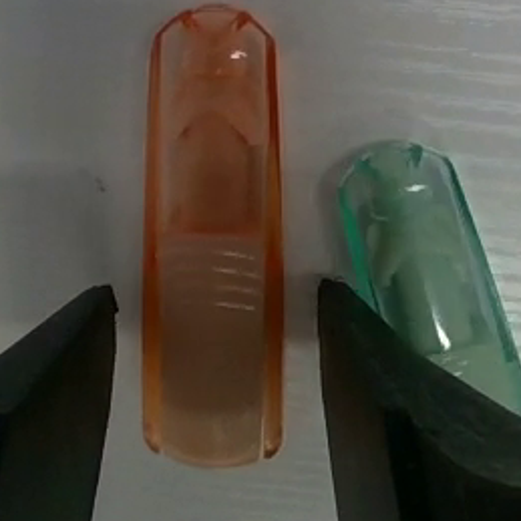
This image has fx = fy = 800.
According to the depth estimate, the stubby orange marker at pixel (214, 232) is 13.5 cm from the camera.
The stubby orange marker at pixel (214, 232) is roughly 2.3 cm across.
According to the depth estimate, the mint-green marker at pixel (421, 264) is 13.9 cm from the camera.
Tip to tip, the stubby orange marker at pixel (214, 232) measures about 8.4 cm.
